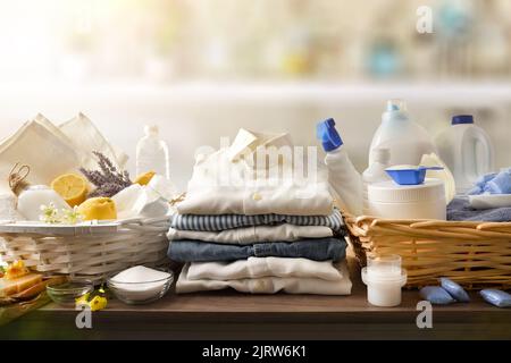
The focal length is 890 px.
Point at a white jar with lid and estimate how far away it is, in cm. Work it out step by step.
Location: (408, 200)
Edge pixels: (368, 199), (444, 201)
Apparent span = sqrt((444 - 368)^2 + (201 - 199)^2) = 76 px
True span: about 12.5 cm
Distance from the camera = focal length * true span / apparent span = 890 * 12.5 / 76 = 146.4 cm
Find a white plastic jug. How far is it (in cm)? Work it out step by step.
Location: (466, 151)
Edge pixels: (459, 115), (471, 186)
Apparent span = sqrt((471 - 459)^2 + (186 - 115)^2) = 72 px
True span: about 14.0 cm
Distance from the camera = focal length * true span / apparent span = 890 * 14.0 / 72 = 173.1 cm
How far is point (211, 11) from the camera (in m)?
1.848
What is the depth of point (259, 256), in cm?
145.2
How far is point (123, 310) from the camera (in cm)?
140.7
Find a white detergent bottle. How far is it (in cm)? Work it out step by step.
Location: (341, 169)
Edge pixels: (324, 121), (357, 214)
Apparent span = sqrt((357 - 324)^2 + (214 - 121)^2) = 99 px
True span: about 17.6 cm
Distance from the camera = focal length * true span / apparent span = 890 * 17.6 / 99 = 158.2 cm
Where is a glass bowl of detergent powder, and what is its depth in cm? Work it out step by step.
Location: (140, 285)
Edge pixels: (108, 287), (173, 280)
Apparent span = sqrt((173 - 108)^2 + (287 - 280)^2) = 65 px
True span: about 10.4 cm
Distance from the camera = focal length * true span / apparent span = 890 * 10.4 / 65 = 142.4 cm
